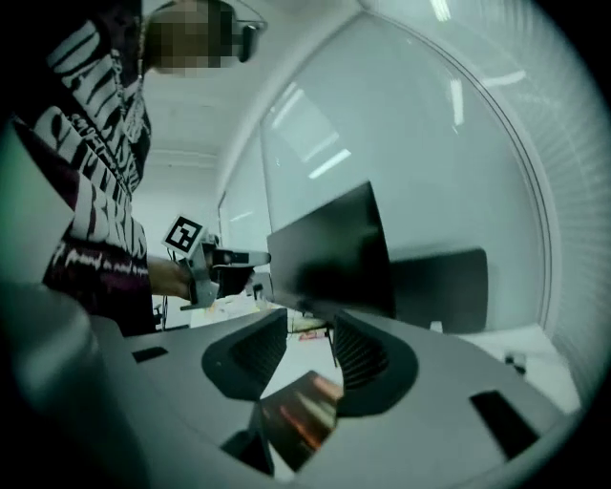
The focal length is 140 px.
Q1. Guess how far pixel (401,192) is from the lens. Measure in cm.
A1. Roughly 42.3 centimetres.

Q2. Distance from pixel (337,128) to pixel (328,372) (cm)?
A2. That's roughly 92.3 centimetres.

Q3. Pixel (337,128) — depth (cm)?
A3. I'd estimate 56.4 centimetres.

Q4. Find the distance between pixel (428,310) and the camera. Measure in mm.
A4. Its depth is about 325 millimetres.

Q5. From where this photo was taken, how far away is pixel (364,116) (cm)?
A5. 46.2 centimetres from the camera.

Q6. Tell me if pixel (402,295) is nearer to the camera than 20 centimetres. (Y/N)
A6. N

